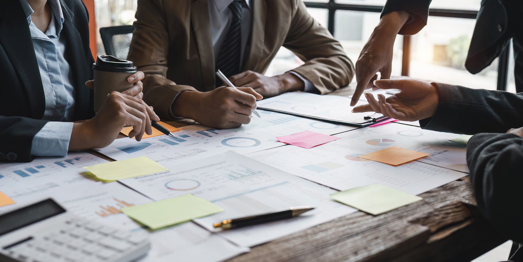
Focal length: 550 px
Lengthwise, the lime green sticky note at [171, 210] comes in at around 109 millimeters.
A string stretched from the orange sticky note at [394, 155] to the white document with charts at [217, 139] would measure 268 millimeters.
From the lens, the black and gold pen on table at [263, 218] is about 581 millimeters away.
